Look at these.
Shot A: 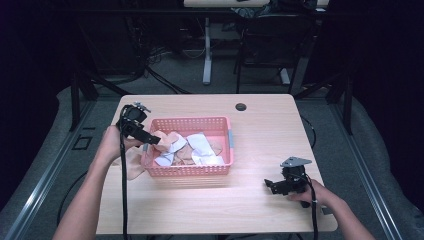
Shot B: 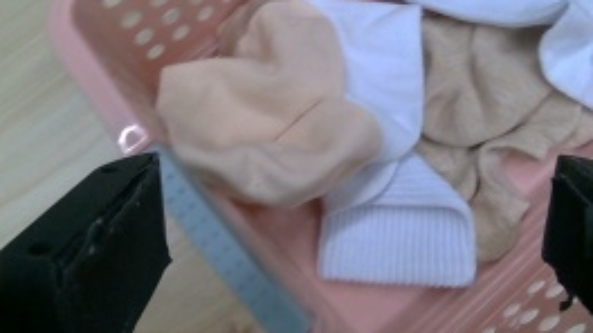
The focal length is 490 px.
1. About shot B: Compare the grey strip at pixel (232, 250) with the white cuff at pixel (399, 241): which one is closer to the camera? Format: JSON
{"value": "grey strip"}
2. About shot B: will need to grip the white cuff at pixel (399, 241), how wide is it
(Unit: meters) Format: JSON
{"value_m": 0.065}
